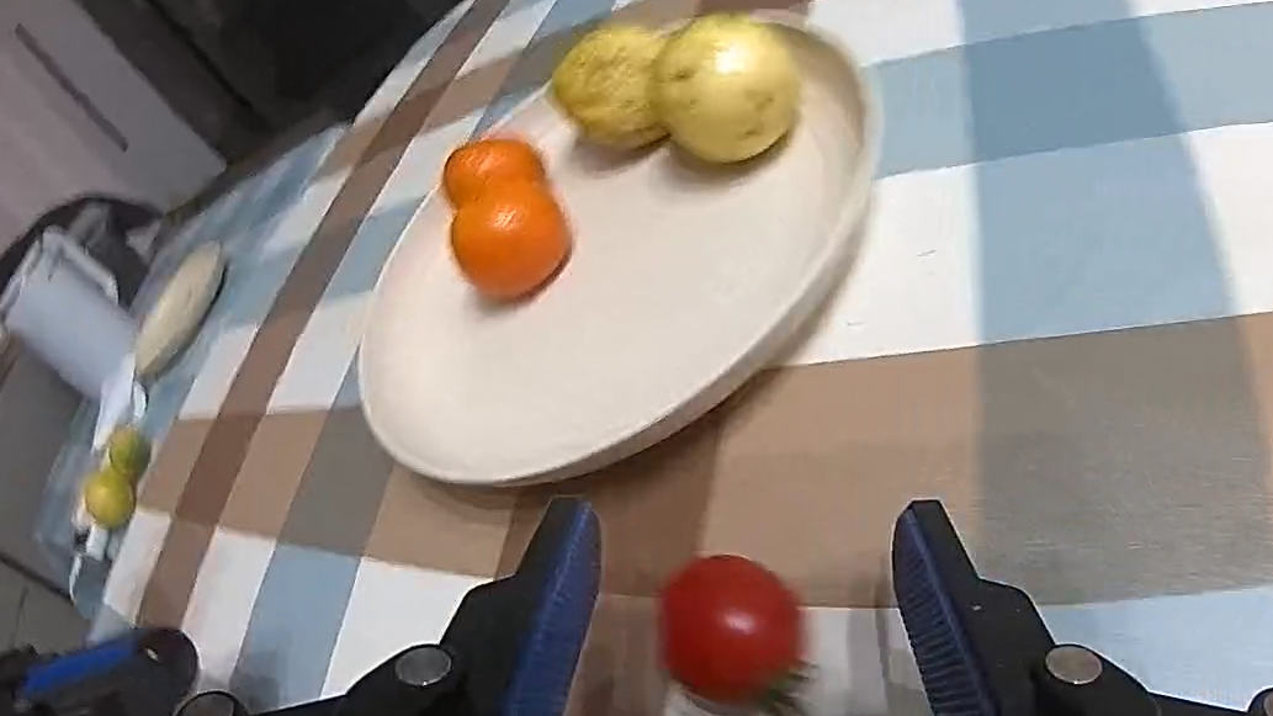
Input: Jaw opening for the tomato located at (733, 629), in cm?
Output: 2.6 cm.
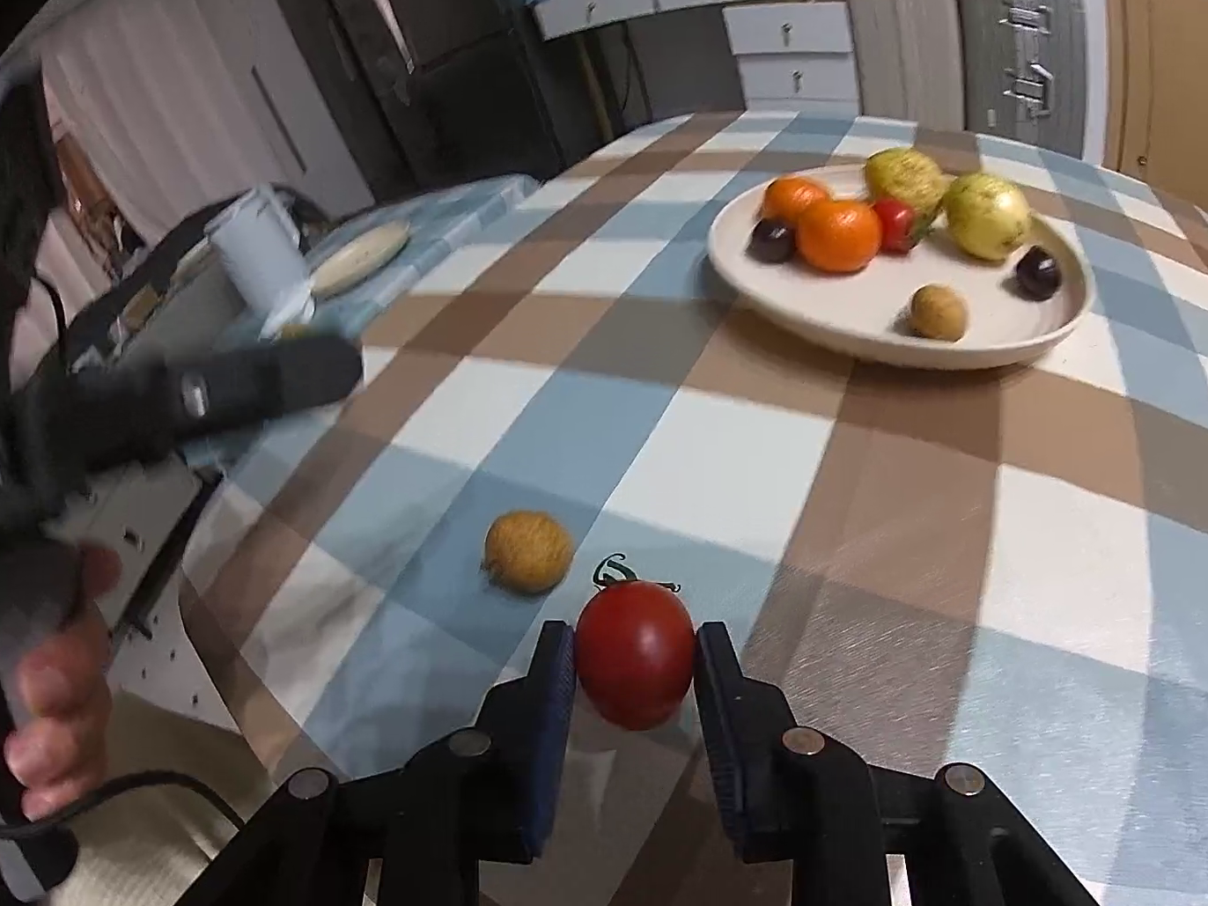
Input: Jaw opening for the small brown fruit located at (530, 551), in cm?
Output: 2.8 cm.
